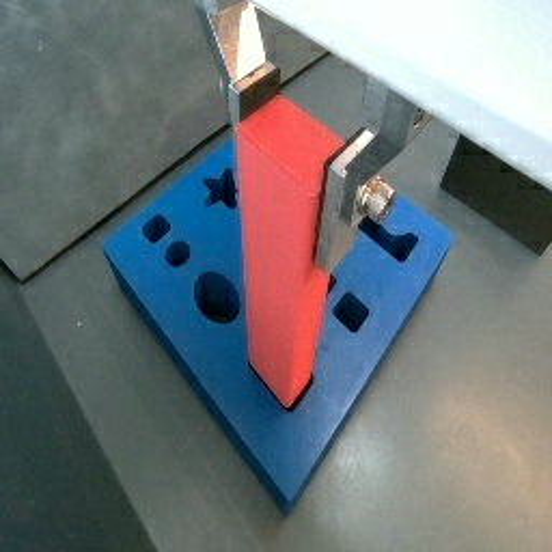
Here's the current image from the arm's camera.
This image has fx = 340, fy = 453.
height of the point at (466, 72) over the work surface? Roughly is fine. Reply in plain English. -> Measured up from the work surface, the point at (466, 72) is at 9 in.
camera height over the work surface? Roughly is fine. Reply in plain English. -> The lens's height over the work surface is 11 in.
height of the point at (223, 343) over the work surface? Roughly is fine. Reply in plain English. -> The point at (223, 343) is 2 in above the work surface.
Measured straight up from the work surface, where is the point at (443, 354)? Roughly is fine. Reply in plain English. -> Relative to the work surface, the height of the point at (443, 354) is 0 in.
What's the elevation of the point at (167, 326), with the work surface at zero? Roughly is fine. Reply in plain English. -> Measured up from the work surface, the point at (167, 326) is at 2 in.
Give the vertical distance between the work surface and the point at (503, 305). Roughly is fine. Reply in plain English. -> Measured up from the work surface, the point at (503, 305) is at 0 in.
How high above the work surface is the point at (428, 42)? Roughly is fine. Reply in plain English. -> Relative to the work surface, the height of the point at (428, 42) is 10 in.
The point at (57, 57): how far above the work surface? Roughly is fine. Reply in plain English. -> Measured up from the work surface, the point at (57, 57) is at 4 in.
